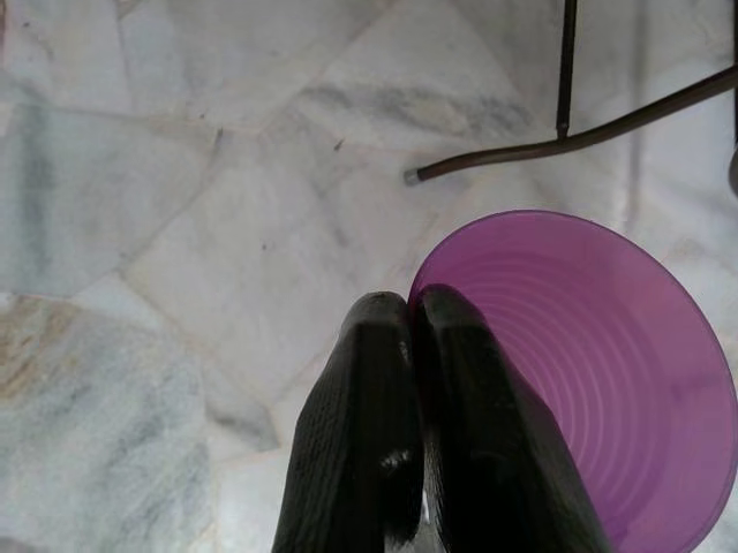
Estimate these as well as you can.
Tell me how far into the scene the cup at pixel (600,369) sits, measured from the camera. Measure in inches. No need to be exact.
5
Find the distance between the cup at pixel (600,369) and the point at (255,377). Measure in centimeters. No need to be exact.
63
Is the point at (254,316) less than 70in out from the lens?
Yes.
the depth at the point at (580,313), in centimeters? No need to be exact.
13
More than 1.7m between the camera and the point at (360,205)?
No.
